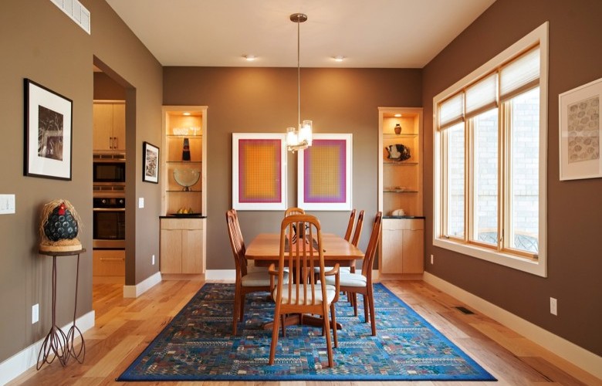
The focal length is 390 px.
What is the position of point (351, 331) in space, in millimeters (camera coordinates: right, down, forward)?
(434, 1190, 3330)

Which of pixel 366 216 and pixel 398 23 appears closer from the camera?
pixel 398 23

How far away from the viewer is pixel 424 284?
5.32 meters

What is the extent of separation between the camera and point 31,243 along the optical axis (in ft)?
8.64

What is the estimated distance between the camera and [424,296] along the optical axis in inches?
183

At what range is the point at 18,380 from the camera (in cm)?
243

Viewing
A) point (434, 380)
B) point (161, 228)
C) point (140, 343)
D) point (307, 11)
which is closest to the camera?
point (434, 380)

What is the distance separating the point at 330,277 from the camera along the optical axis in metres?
3.63

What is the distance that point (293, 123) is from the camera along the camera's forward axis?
5680mm

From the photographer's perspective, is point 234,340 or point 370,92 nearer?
point 234,340

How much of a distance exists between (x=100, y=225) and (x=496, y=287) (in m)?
4.77

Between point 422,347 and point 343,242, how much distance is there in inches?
44.3

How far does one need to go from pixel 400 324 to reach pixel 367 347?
0.68 m

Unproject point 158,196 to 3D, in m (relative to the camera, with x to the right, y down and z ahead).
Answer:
(-2.00, 0.05, 5.43)

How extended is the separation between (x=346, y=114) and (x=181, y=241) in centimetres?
299

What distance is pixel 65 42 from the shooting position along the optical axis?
3.04m

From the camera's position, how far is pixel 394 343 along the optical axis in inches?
120

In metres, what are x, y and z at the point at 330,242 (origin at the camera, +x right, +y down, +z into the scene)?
(0.29, 0.48, 3.76)

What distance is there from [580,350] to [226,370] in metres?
2.40

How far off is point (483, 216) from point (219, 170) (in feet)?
11.6

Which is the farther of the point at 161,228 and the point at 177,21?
the point at 161,228

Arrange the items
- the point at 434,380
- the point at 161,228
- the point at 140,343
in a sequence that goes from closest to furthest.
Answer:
the point at 434,380 < the point at 140,343 < the point at 161,228

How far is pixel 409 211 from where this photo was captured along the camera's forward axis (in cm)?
582
